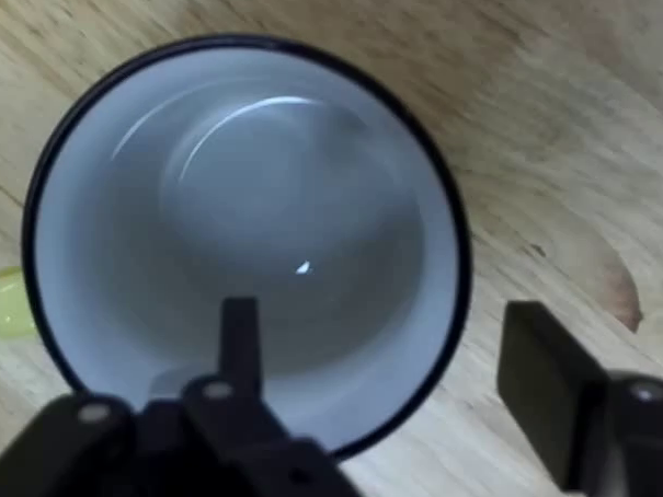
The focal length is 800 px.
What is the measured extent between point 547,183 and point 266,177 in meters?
0.08

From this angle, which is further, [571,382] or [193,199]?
[193,199]

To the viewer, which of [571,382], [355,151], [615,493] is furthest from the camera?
[355,151]

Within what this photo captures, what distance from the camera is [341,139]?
0.24 meters

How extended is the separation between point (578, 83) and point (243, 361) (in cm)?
15.0

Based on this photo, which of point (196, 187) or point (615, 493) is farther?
point (196, 187)

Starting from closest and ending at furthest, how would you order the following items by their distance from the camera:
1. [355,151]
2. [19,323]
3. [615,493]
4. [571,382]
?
1. [615,493]
2. [571,382]
3. [355,151]
4. [19,323]

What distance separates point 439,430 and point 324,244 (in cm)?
7.3

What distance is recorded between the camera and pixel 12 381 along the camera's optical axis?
0.27 metres

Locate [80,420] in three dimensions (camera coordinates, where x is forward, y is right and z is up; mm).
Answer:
(109, -35, -24)

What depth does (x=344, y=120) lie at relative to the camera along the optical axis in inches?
9.25

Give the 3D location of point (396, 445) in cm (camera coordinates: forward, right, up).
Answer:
(26.5, 2.0, -6.4)

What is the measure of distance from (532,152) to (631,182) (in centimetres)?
2.9

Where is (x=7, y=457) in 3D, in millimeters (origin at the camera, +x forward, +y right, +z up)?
(102, -43, -28)

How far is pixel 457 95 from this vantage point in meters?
0.24

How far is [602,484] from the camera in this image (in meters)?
0.12

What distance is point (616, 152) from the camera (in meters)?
0.24

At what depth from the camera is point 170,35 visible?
0.806ft

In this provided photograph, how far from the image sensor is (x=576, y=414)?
5.36 inches

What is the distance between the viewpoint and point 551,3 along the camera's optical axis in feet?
0.78

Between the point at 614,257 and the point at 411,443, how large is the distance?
0.278ft

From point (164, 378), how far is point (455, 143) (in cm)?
11.1

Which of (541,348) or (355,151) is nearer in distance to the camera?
(541,348)
